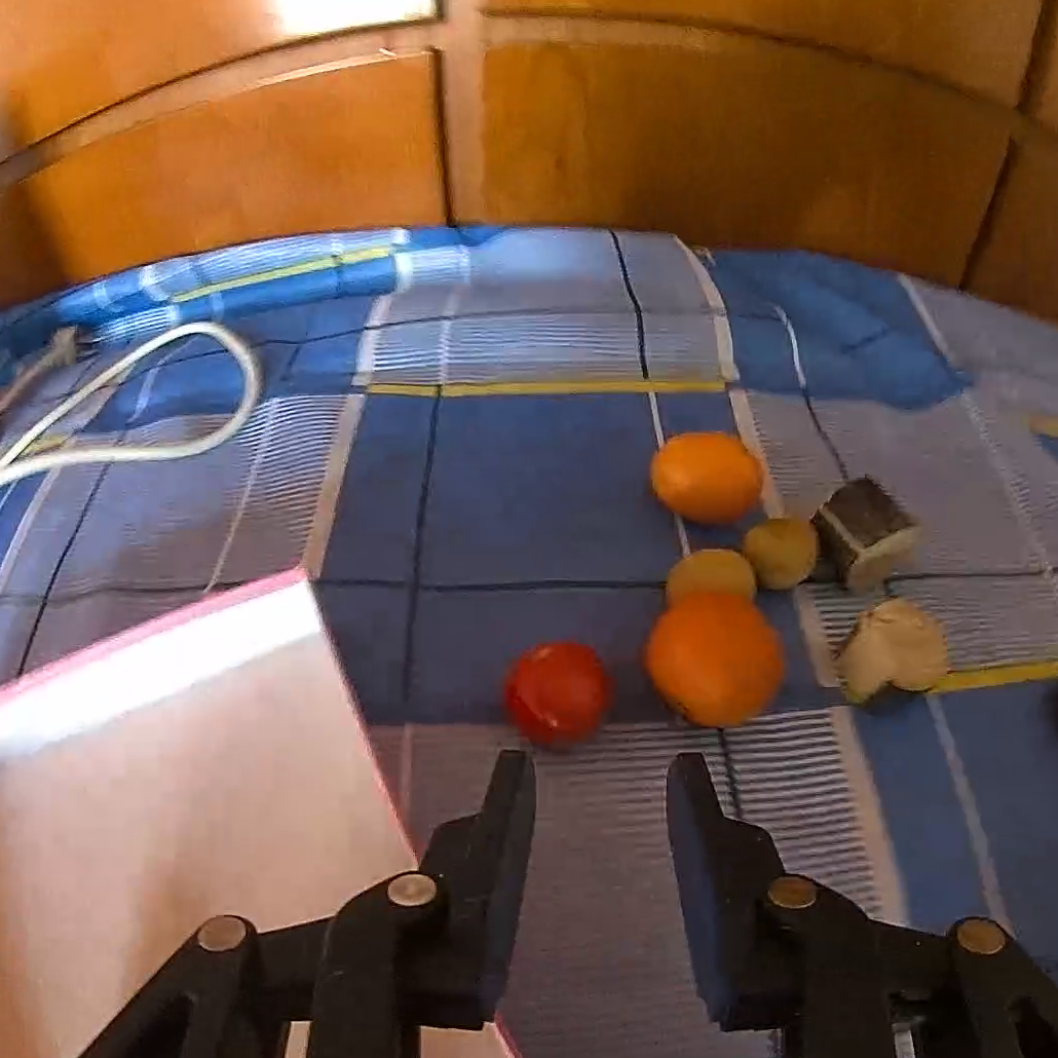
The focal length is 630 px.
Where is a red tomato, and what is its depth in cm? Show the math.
Position in the image: (557, 692)
Edge pixels: (502, 694), (612, 694)
Size in pixels = 612 − 502 = 110 px
Actual size ≈ 3.0 cm
Distance = focal length × actual size ÷ size in pixels = 630 × 3.0 ÷ 110 = 17.2 cm
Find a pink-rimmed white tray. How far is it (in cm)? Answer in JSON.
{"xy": [120, 793], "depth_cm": 14.7}
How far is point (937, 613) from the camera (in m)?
0.216
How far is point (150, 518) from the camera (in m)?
0.216
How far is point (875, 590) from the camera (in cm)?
22.1
